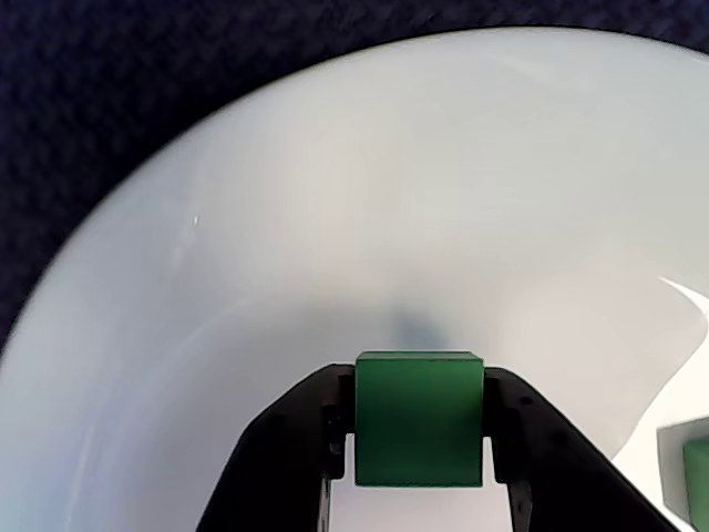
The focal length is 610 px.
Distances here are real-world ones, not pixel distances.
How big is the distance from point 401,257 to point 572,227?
0.041 meters

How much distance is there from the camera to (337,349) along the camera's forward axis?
150 millimetres

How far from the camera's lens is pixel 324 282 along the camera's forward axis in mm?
142

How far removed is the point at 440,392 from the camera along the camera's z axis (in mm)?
111

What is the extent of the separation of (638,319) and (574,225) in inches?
1.22

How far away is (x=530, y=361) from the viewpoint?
14.6 cm

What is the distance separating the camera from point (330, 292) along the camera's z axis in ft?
0.472

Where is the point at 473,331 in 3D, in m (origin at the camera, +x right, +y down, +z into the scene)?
(0.018, 0.017, 0.148)

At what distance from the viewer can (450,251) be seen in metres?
0.142

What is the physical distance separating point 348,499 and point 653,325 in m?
0.090

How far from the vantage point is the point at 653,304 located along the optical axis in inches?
5.64

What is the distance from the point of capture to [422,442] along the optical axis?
0.110 m

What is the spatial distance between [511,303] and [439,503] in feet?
0.179

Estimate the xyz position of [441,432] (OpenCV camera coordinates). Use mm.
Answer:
(8, 32, 110)

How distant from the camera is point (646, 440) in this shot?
14.2 centimetres

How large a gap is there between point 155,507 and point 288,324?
66 millimetres

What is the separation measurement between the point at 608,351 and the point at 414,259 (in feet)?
0.179

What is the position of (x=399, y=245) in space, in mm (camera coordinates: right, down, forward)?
(0, -4, 141)
